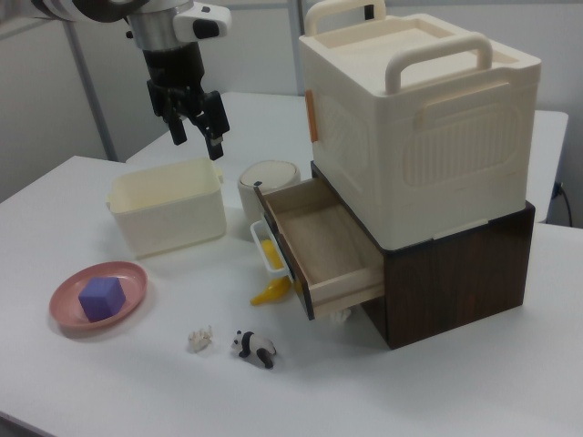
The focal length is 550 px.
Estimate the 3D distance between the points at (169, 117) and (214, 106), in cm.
11.2
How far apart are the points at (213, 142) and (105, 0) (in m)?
0.242
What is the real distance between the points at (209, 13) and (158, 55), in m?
0.088
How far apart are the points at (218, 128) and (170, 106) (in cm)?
8.9
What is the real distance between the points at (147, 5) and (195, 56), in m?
0.093
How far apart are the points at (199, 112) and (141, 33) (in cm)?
13.3
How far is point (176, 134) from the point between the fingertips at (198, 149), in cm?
4.7
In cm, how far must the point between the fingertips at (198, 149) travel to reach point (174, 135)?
4.7
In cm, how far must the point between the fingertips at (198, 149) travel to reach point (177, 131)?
4.8
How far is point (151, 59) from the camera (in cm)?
73.2
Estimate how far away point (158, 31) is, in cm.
69.8
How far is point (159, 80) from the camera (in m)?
0.746
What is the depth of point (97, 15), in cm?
61.9
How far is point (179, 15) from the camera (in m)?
0.694
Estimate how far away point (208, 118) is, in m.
0.755
